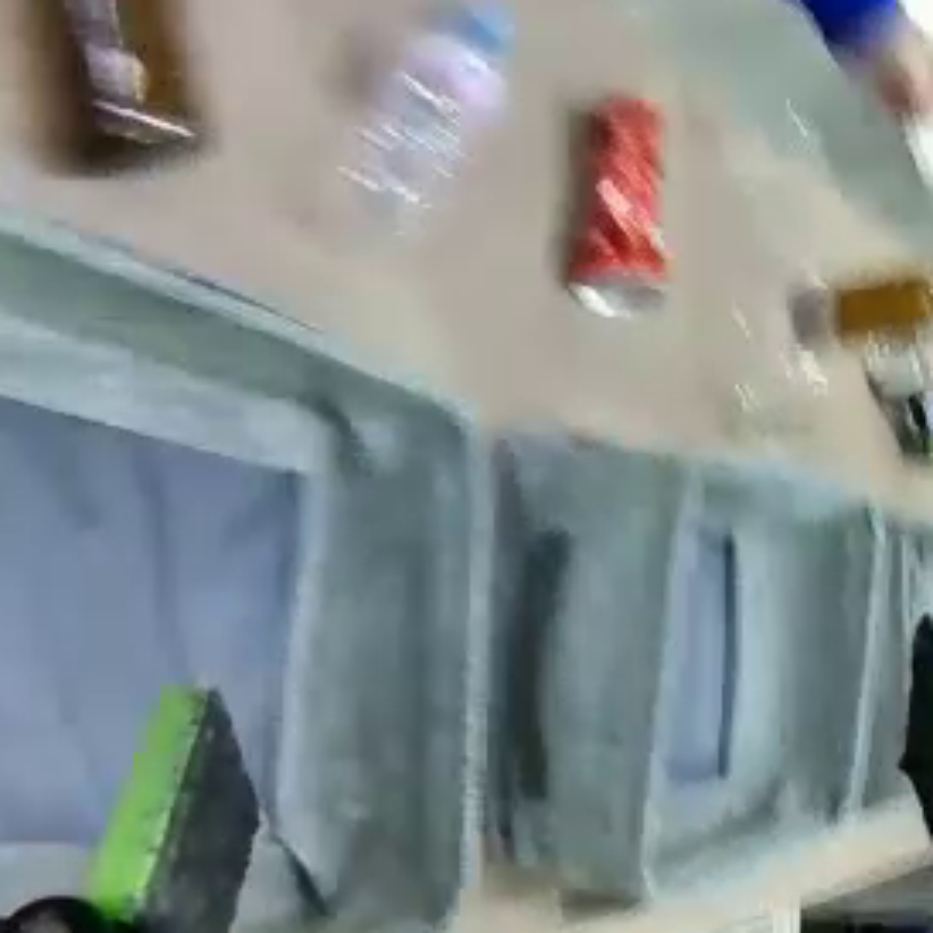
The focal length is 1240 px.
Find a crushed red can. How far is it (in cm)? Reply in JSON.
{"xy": [618, 267], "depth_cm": 69.7}
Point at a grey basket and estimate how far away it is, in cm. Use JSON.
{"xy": [49, 478], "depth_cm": 42.2}
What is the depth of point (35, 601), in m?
0.411
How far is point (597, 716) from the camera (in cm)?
55.3
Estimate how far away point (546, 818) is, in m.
0.566
